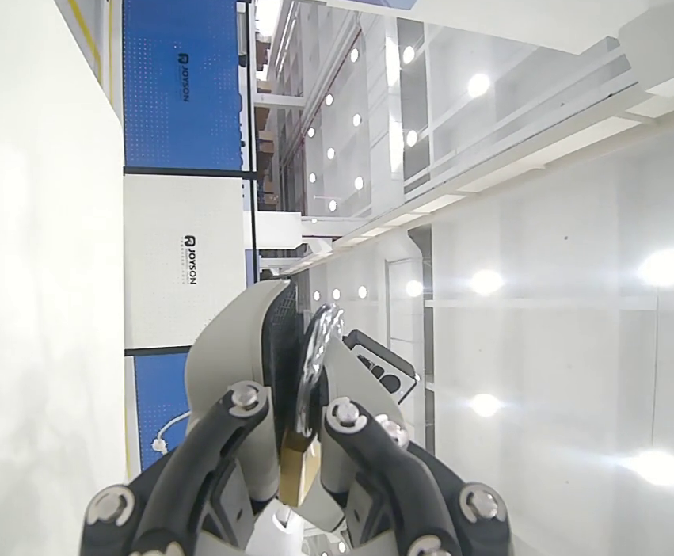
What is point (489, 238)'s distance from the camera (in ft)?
18.972

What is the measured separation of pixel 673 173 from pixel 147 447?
5908 mm

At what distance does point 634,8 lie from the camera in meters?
3.504

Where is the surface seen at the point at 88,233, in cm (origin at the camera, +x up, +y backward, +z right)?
(5.3, -41.6, -28.5)

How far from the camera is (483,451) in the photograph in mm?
5519

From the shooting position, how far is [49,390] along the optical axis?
0.299 metres

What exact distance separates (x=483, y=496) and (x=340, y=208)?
7.879 metres

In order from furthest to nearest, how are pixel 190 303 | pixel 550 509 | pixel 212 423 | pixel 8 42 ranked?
pixel 550 509
pixel 190 303
pixel 8 42
pixel 212 423

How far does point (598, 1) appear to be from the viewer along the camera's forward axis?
11.318 feet

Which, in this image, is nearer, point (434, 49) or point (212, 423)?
point (212, 423)

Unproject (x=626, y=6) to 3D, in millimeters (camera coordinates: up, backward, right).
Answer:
(2401, -3498, 2564)

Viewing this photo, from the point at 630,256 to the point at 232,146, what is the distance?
4.401 meters

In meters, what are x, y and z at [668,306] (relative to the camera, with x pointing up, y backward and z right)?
(-0.302, -4.100, 3.536)

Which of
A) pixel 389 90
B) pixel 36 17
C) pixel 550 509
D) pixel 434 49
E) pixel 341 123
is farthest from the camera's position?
pixel 341 123

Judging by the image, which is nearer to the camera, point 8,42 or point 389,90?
point 8,42

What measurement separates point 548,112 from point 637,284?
221.7 centimetres

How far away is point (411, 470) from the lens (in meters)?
0.076

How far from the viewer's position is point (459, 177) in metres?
5.423

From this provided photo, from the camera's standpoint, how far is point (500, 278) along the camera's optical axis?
18.378ft

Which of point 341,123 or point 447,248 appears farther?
point 341,123

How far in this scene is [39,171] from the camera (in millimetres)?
293

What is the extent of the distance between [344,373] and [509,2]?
4355mm

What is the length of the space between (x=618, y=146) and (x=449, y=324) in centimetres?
314.2
